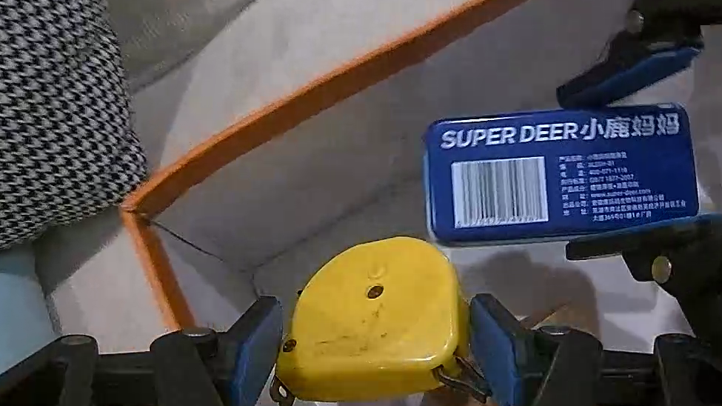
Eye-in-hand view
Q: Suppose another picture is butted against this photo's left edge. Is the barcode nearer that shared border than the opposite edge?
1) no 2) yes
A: 1
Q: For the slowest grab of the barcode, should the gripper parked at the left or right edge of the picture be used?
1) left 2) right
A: 1
